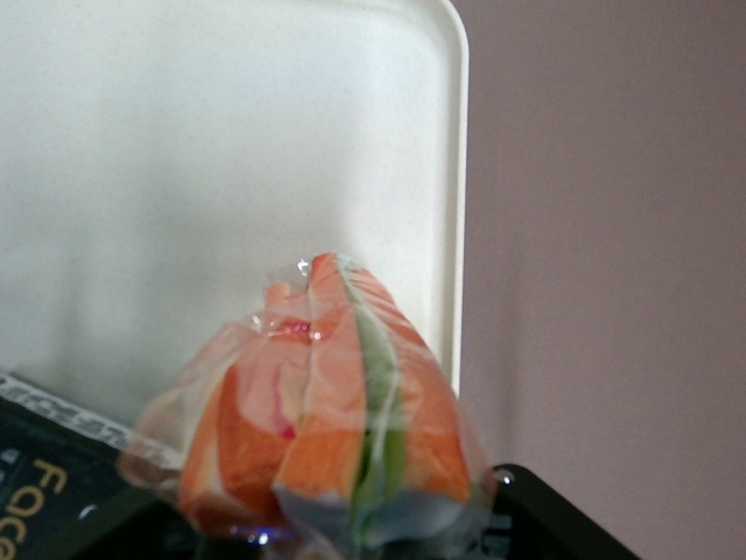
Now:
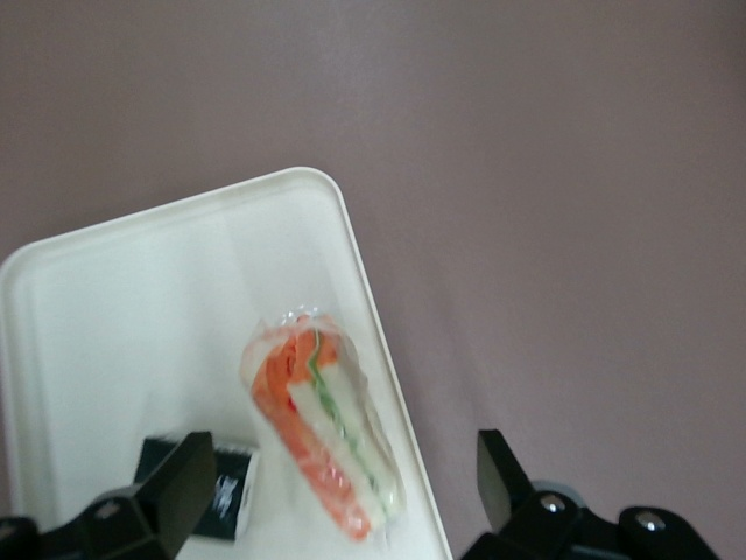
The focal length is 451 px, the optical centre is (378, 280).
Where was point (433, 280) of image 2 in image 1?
[550, 259]
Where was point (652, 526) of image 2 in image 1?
on the gripper
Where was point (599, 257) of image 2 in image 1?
out of view
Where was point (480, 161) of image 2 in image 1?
[679, 99]
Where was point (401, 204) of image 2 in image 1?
[544, 117]
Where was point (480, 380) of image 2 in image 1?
[565, 437]
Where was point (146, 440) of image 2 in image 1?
out of view
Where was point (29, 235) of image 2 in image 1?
out of view
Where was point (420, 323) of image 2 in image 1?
[509, 320]
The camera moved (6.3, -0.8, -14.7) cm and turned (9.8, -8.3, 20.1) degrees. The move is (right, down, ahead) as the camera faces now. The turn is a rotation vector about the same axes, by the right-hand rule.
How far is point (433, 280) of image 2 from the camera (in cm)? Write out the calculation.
Same point in image 1: (550, 259)
Lens distortion: small
With the camera's turn undone = (550, 259) rotated by (-9.8, 8.3, -20.1) degrees = (622, 262)
Shift in x = 622 − 433 = 189 px
Pixels from centre = 622 − 378 = 244 px
Depth = (focal length × move right − pixels from centre × move ahead) ÷ shift = (451 × 6.3 − 244 × (-14.7)) ÷ 189 = (2841.3 − (-3586.8)) ÷ 189 = 6428.1 ÷ 189 = 34.0 cm
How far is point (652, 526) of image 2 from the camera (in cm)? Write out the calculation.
Same point in image 1: it moves with the camera, so can't triangulate
Depth by eye ≈ 8.6 cm
